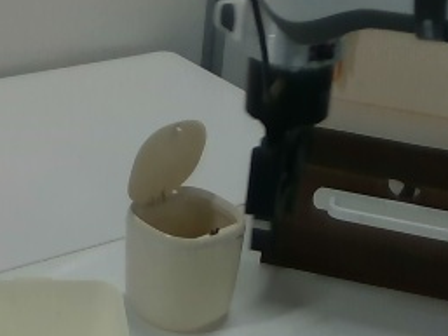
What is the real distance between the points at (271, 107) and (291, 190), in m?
0.14
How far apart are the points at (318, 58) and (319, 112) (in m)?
0.05
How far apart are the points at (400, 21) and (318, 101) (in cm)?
20.7
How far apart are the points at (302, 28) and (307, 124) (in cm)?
17.1
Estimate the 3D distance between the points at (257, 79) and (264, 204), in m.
0.11
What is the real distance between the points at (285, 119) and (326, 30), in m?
0.17
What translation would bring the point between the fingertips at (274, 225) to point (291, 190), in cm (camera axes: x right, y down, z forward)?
1.9, -3.5, 2.4
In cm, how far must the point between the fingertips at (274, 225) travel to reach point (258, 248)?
5.0
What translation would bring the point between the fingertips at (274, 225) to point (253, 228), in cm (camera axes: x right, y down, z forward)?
-2.2, 0.7, -4.9
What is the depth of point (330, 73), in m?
0.90
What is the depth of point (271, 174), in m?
0.89
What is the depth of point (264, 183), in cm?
89.9
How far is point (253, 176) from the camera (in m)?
0.90
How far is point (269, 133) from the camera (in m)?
0.91
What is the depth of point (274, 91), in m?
0.89
